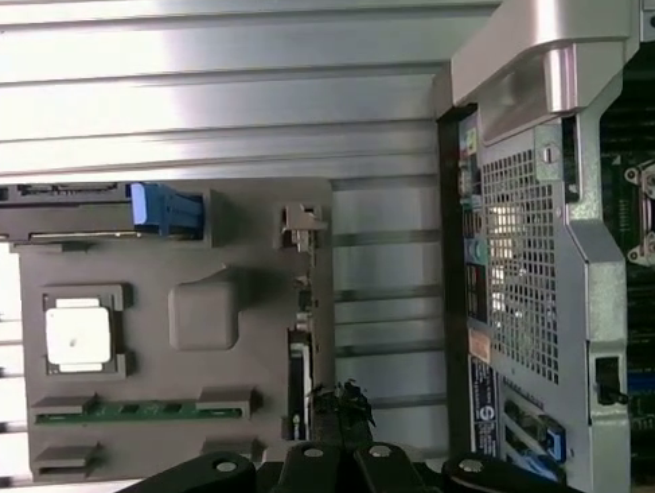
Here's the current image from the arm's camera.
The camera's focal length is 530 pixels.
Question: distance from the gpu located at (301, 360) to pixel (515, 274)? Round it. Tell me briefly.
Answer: About 0.13 m.

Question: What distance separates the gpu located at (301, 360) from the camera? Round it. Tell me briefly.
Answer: About 0.30 m.

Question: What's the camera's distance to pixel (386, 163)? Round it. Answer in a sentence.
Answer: I'd estimate 0.38 m.

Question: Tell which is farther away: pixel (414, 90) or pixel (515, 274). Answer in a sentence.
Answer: It's pixel (414, 90).

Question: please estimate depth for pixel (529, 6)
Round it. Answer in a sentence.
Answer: The depth is 0.22 m.

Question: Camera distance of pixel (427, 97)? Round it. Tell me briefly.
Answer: Maybe 0.38 m.

